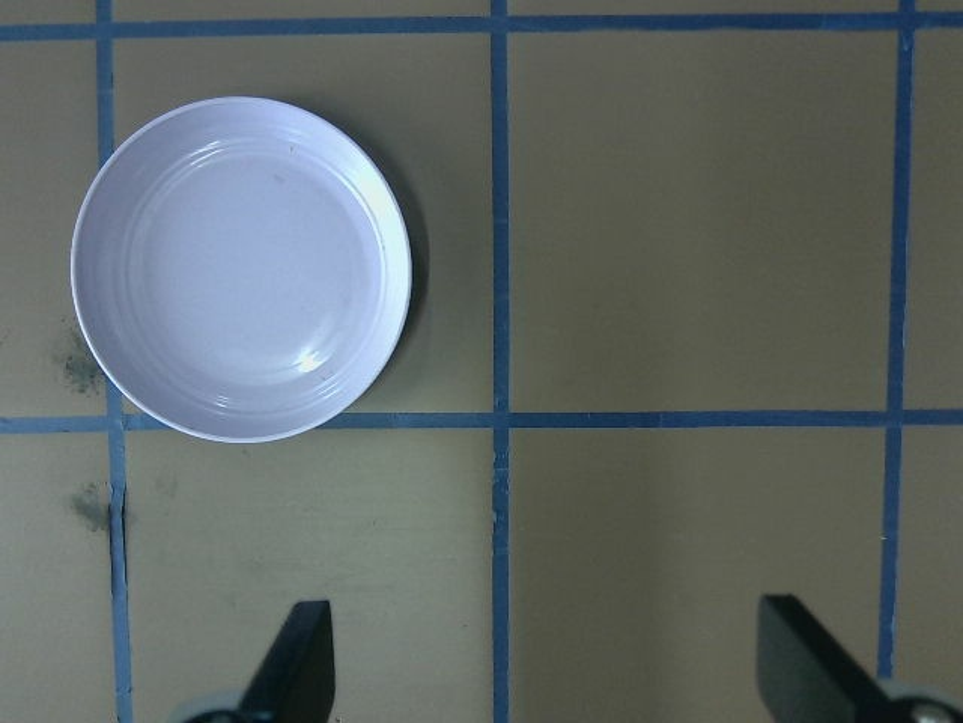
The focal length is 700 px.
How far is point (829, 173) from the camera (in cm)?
41.4
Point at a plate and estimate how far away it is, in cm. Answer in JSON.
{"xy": [243, 259], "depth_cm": 42.0}
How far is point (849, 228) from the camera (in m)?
0.41
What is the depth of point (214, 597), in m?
0.43
